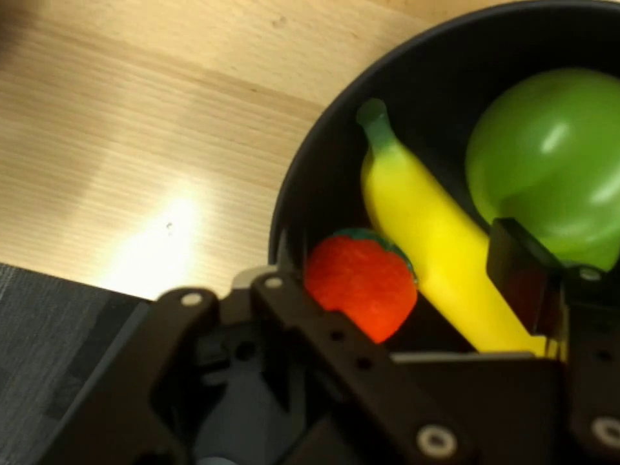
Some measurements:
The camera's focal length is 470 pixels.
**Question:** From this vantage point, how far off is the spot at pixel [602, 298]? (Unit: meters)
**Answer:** 0.109 meters

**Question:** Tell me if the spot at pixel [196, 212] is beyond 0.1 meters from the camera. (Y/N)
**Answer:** Y

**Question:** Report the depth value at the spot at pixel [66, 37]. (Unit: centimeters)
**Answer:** 21.0 centimeters

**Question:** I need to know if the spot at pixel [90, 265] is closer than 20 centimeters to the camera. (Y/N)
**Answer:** N

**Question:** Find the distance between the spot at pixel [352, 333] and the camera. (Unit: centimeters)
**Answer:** 9.0 centimeters

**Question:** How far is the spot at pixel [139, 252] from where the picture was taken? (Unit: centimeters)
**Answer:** 24.5 centimeters

